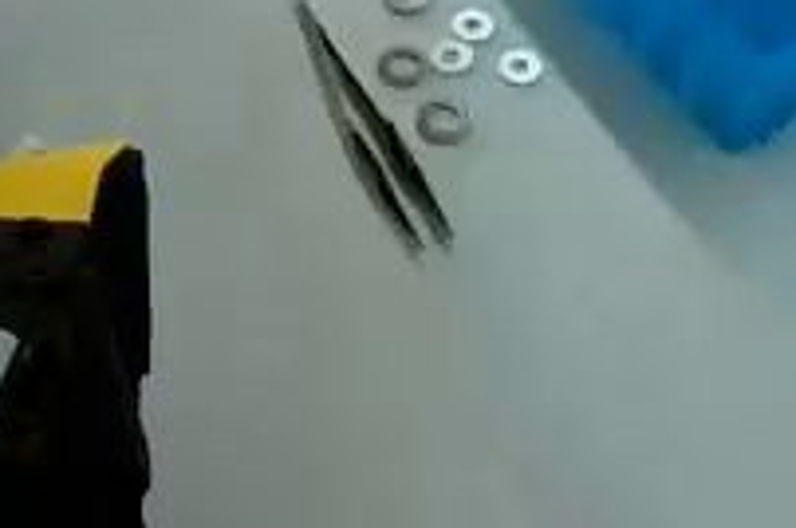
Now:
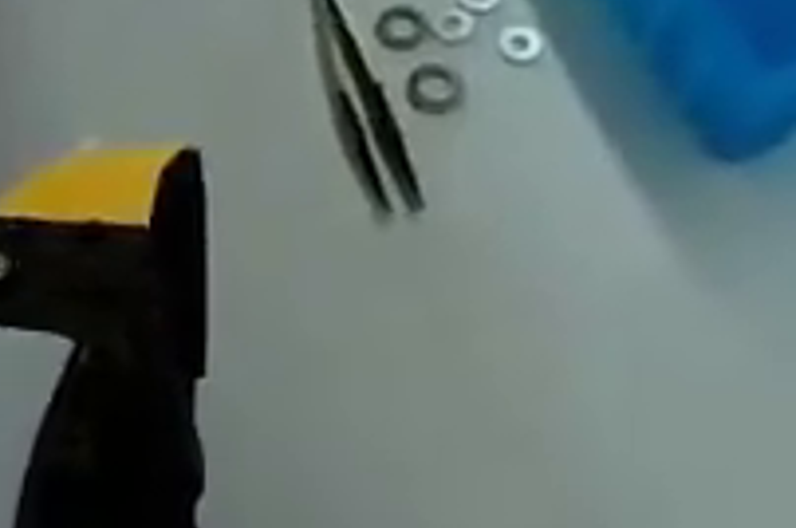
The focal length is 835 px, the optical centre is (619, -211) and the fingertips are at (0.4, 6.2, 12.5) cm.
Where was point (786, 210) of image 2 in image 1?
[794, 192]
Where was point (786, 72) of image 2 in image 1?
[779, 61]
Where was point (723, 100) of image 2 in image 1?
[721, 95]
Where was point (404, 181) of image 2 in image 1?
[429, 213]
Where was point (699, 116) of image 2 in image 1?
[701, 113]
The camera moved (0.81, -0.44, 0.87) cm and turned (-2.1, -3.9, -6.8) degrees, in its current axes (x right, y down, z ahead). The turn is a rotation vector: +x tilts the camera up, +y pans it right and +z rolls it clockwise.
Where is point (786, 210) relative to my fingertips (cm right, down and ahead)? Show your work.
In image 1: (794, 192)
Lens distortion: noticeable, but triangulation still works here
Without the rotation = (794, 192) rotated by (2.1, 3.9, 6.8) degrees = (803, 182)
Shift in y = 182 - 210 = -28 px
Pixels from centre = 182 - (-211) = 393 px
Depth = (focal length × move down - pixels from centre × move ahead) / shift = (835 × (-0.44) - 393 × 0.87) / (-28) = (-367.4 - 341.91) / (-28) = -709.31 / (-28) = 25.3 cm
Right of the camera ≈ 5.6 cm
Down from the camera ≈ 14.2 cm
From the fingertips = (right, down, depth) - fingertips = (5.6, 14.2, 25.3) - (0.4, 6.2, 12.5) = (5.2, 8.0, 12.8) cm
If I closed now, would that point be between the fingertips? no
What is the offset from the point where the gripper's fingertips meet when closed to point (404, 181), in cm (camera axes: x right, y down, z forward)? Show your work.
In image 1: (429, 213)
Lens distortion: too large to triangulate
Estimated depth ≈ 23.3 cm
Right of the camera ≈ -6.7 cm
Down from the camera ≈ 12.2 cm
From the fingertips = (right, down, depth) - fingertips = (-6.7, 12.2, 23.3) - (0.4, 6.2, 12.5) = (-7.1, 6.0, 10.8) cm
If I closed now, would that point be between the fingertips? no
